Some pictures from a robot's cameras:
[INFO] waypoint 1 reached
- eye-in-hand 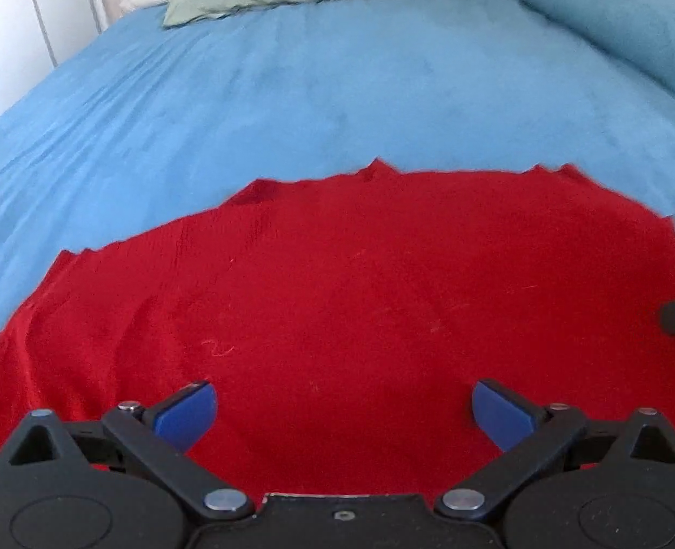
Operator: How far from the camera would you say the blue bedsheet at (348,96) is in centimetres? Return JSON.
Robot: {"value_cm": 36.5}
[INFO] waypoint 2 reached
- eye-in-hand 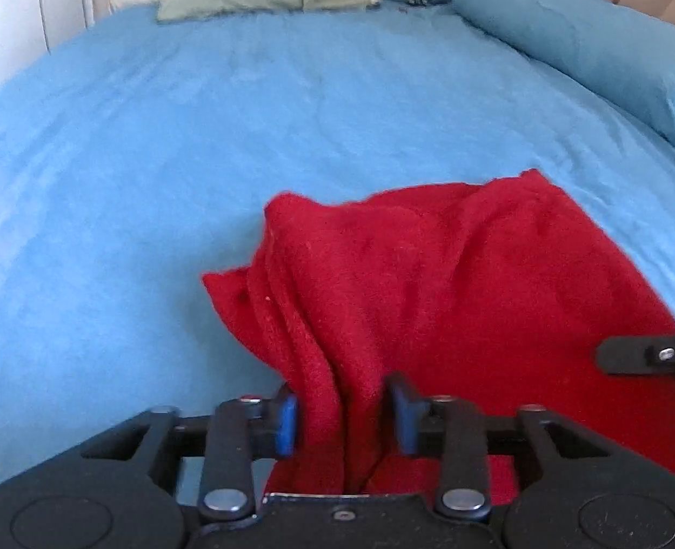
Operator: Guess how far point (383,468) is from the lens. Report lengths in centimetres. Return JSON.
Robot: {"value_cm": 13.3}
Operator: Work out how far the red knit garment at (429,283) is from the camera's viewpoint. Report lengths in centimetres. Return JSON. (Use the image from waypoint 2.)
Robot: {"value_cm": 18.1}
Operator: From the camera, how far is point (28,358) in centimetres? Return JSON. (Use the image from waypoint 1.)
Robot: {"value_cm": 18.2}
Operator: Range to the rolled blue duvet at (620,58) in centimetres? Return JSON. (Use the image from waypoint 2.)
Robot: {"value_cm": 46.1}
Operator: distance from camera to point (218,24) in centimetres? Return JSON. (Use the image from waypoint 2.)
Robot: {"value_cm": 80.7}
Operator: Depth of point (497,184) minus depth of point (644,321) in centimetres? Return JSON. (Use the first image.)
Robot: {"value_cm": 8.2}
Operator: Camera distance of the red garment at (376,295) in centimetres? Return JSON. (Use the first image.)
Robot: {"value_cm": 19.4}
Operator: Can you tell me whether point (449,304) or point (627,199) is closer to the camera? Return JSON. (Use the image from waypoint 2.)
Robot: {"value": "point (449,304)"}
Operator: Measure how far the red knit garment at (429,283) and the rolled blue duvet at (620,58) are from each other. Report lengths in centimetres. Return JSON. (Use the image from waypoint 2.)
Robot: {"value_cm": 61.3}
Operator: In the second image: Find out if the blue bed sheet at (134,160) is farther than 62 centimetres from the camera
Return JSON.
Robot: {"value": false}
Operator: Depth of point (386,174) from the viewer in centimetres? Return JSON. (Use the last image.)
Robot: {"value_cm": 30.3}
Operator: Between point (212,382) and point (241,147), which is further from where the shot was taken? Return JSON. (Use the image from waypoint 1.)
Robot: {"value": "point (241,147)"}
